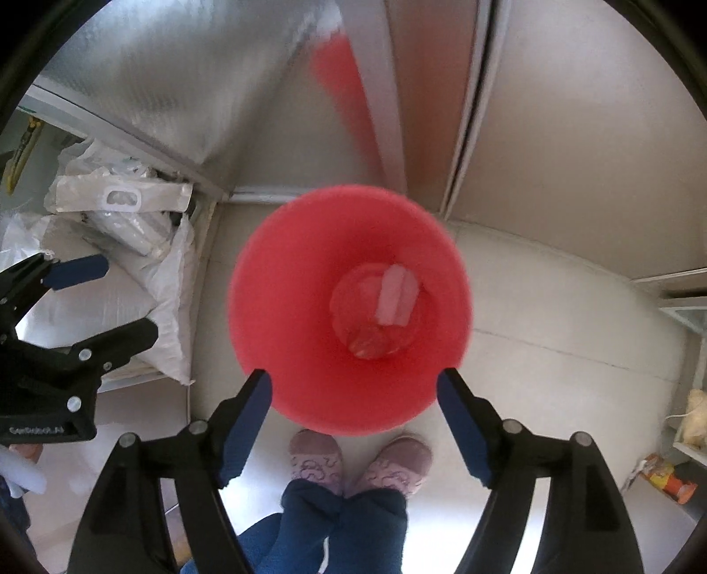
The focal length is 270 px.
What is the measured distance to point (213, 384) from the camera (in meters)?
0.46

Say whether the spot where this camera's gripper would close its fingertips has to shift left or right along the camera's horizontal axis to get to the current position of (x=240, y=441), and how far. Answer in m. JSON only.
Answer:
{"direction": "left", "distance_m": 0.040}

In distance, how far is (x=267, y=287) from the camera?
0.24 metres

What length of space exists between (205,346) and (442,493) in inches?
20.95

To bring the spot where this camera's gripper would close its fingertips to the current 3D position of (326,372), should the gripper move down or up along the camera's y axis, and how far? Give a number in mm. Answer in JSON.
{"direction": "down", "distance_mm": 49}

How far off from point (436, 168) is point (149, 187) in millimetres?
364

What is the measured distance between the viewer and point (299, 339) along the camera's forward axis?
0.30 metres

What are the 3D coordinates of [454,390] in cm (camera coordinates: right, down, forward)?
(3.6, 3.4, 9.2)

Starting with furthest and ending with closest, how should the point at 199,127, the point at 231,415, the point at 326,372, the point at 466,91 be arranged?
1. the point at 326,372
2. the point at 199,127
3. the point at 466,91
4. the point at 231,415

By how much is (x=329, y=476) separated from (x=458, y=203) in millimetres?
461

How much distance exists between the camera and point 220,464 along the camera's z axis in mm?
60

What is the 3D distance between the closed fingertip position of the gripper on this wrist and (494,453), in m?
0.08

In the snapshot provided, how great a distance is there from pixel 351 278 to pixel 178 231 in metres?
0.29

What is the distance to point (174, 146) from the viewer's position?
0.23 metres

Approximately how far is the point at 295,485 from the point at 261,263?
386 millimetres

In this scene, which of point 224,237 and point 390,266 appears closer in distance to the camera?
point 390,266

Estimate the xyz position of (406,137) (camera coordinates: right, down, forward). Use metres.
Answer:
(0.039, -0.126, 0.179)

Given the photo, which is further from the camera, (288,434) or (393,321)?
(288,434)

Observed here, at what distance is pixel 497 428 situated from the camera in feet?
0.23

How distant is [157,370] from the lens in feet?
1.13

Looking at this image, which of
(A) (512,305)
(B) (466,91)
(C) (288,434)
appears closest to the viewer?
(B) (466,91)

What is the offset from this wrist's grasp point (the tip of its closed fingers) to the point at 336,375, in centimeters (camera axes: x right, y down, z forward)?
(-2.5, 5.5, 18.7)

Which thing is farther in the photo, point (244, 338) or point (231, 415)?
point (244, 338)

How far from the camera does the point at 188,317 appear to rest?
0.38 m

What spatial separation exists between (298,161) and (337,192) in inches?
4.60

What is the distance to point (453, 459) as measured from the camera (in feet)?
1.26

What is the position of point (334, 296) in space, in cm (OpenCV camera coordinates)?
(-3.2, -0.6, 38.5)
